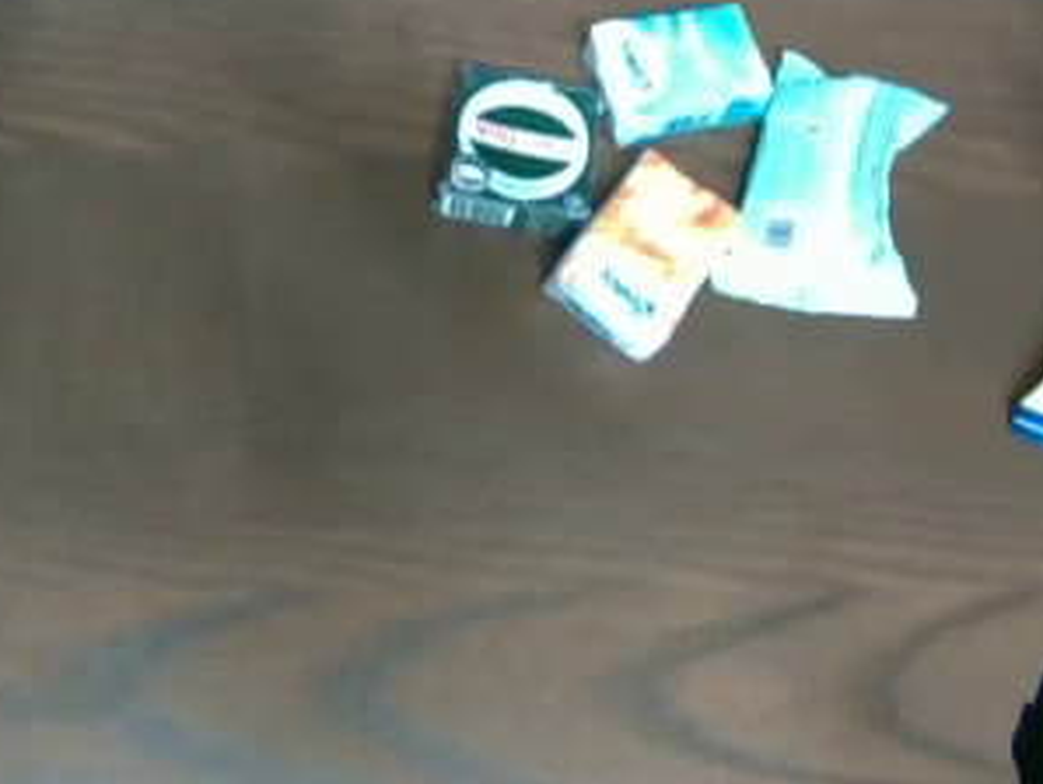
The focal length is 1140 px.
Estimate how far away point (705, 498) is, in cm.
46.2
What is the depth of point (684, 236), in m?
0.47
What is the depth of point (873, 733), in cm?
43.9
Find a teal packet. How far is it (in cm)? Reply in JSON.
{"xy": [680, 68], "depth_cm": 49.5}
